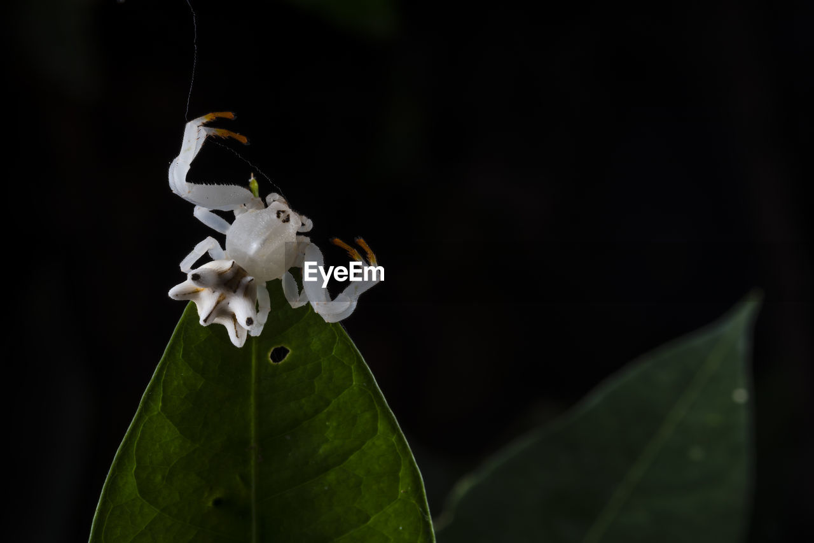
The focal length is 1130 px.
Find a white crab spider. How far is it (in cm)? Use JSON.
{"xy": [249, 249], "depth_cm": 7.1}
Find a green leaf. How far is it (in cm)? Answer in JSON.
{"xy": [264, 445], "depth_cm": 6.0}
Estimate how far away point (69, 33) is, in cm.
10.2
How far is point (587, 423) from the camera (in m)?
0.083
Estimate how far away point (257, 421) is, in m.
0.059
